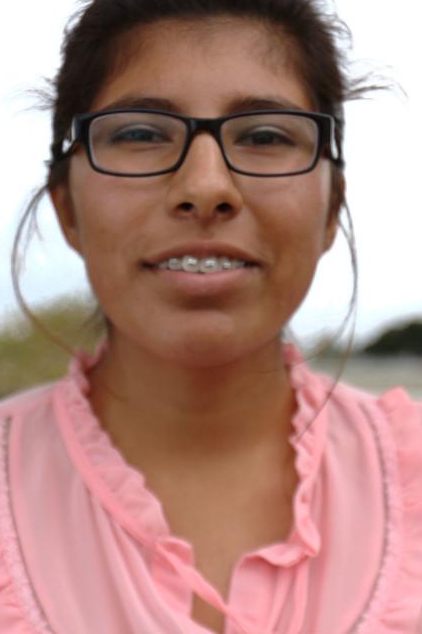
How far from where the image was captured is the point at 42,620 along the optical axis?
4.93 ft

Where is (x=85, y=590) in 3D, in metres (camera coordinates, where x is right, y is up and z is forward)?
(-0.18, -0.40, 1.54)

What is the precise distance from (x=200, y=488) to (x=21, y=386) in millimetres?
3712

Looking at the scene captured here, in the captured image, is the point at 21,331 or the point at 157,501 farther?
the point at 21,331

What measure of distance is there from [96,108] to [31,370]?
355 centimetres

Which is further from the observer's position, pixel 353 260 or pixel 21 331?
pixel 21 331

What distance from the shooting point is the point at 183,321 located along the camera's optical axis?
1.52 meters

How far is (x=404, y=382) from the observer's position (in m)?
10.1

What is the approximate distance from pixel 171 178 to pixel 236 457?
19.0 inches

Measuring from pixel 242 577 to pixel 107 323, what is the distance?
53 centimetres

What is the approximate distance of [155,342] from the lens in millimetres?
1543

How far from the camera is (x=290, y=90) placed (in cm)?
163

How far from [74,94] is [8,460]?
0.60m

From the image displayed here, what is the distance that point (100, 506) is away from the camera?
1.62 m

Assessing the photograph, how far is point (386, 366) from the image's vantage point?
10.1m

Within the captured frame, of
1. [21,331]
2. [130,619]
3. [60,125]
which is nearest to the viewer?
[130,619]

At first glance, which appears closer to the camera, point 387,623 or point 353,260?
point 387,623

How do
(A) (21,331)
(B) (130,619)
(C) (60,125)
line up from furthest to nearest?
1. (A) (21,331)
2. (C) (60,125)
3. (B) (130,619)

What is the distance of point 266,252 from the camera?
60.4 inches

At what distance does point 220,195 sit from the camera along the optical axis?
148cm

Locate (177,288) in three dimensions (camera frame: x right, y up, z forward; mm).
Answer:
(-48, 40, 1506)

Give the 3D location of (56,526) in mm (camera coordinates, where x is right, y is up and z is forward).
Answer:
(-236, -319, 1601)

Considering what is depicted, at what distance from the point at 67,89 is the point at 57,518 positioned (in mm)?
693
